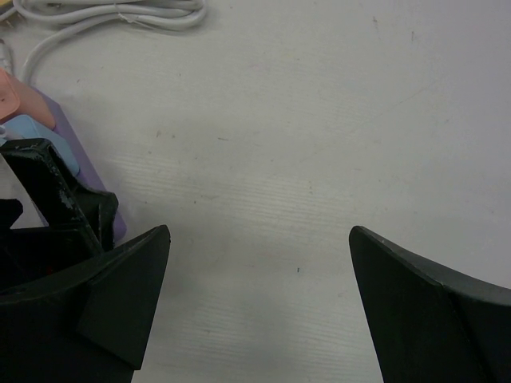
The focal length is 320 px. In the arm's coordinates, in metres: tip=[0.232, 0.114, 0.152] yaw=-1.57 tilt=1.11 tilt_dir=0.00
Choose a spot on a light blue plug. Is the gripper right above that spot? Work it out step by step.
Light blue plug: pixel (24, 125)
Going straight down, the gripper lands at: (261, 251)
Gap right in the picture ≈ -0.172 m
Gap up in the picture ≈ 0.086 m
Picture right, in the arm's axes = (cos(yaw), sin(yaw)) = (cos(-1.57), sin(-1.57)) = (0.001, -1.000)
Picture up, in the arm's axes = (-sin(yaw), cos(yaw)) = (1.000, 0.001)
Move = gap right × picture right + gap up × picture up = -0.172 × (0.001, -1.000) + 0.086 × (1.000, 0.001) = (0.086, 0.172) m
Target = tip + move = (0.232, 0.114) + (0.086, 0.172) = (0.318, 0.286) m
Distance to move = √(0.086² + 0.172²) = 0.192 m
Lined up (within 0.02 m)? 0.192 ≥ 0.02, so no
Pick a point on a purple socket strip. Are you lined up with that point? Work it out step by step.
Purple socket strip: pixel (88, 175)
Going straight down, the gripper lands at: (261, 251)
Gap right in the picture ≈ -0.150 m
Gap up in the picture ≈ 0.063 m
Picture right, in the arm's axes = (cos(yaw), sin(yaw)) = (cos(-1.57), sin(-1.57)) = (0.001, -1.000)
Picture up, in the arm's axes = (-sin(yaw), cos(yaw)) = (1.000, 0.001)
Move = gap right × picture right + gap up × picture up = -0.150 × (0.001, -1.000) + 0.063 × (1.000, 0.001) = (0.063, 0.150) m
Target = tip + move = (0.232, 0.114) + (0.063, 0.150) = (0.295, 0.264) m
Distance to move = √(0.063² + 0.150²) = 0.163 m
Lined up (within 0.02 m)? 0.163 ≥ 0.02, so no
